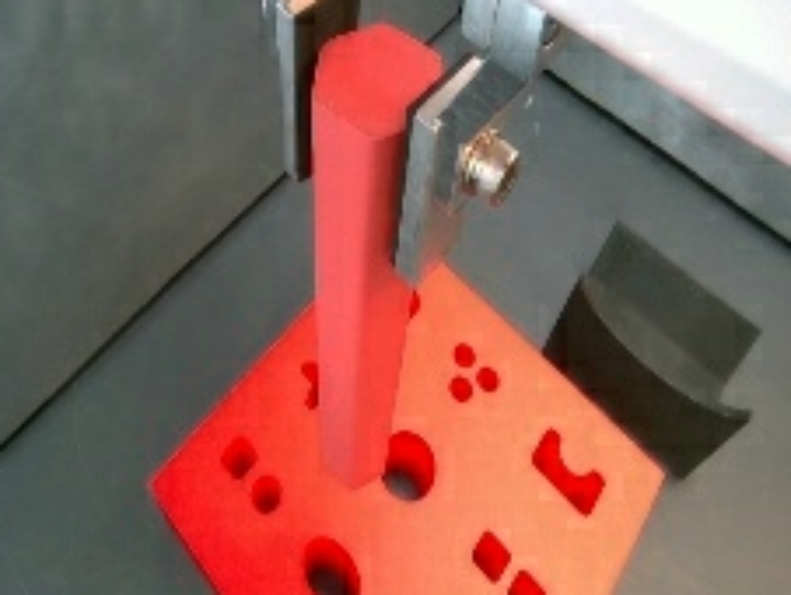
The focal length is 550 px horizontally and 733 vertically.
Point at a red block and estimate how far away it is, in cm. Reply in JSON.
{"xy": [365, 82], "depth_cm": 13.1}
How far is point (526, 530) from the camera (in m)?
0.324
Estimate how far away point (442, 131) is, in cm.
11.1
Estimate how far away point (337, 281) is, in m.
0.164
